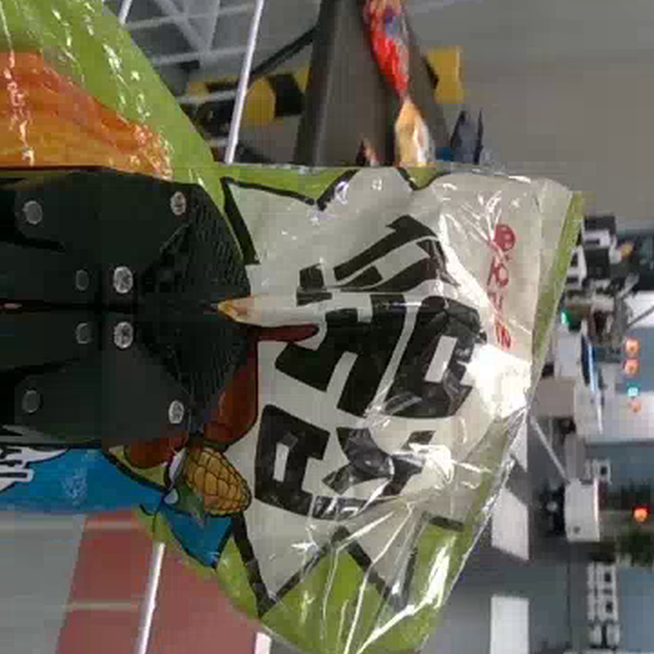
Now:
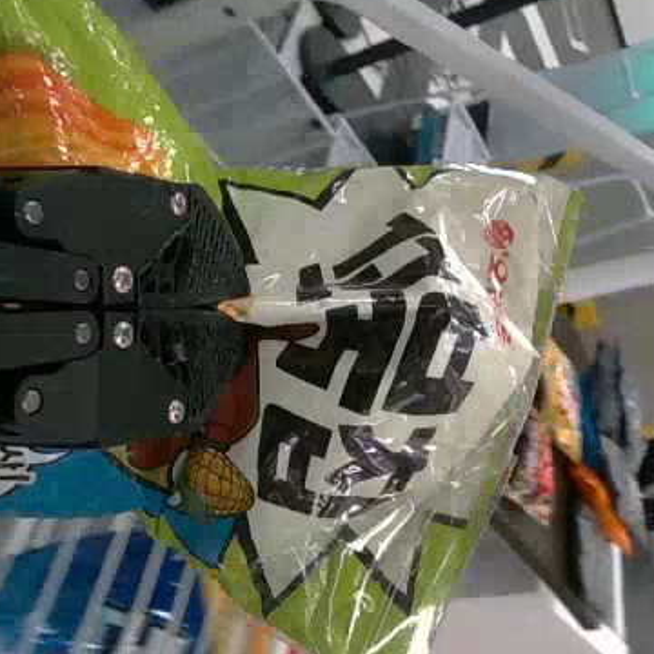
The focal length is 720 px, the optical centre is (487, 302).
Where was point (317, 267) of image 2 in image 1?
moved
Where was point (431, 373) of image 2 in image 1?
moved
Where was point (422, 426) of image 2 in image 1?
moved
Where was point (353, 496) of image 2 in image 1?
moved
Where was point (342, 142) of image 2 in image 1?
out of view
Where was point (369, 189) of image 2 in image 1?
moved
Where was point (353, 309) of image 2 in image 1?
moved
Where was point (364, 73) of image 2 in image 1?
out of view
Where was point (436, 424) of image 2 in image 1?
moved
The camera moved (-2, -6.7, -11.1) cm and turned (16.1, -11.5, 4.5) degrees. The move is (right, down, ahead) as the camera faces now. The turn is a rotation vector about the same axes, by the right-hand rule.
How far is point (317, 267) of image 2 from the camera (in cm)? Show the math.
In image 1: it moved, so can't triangulate
Depth by eye ≈ 16.6 cm
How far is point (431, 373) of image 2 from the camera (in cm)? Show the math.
In image 1: it moved, so can't triangulate
Depth by eye ≈ 15.9 cm
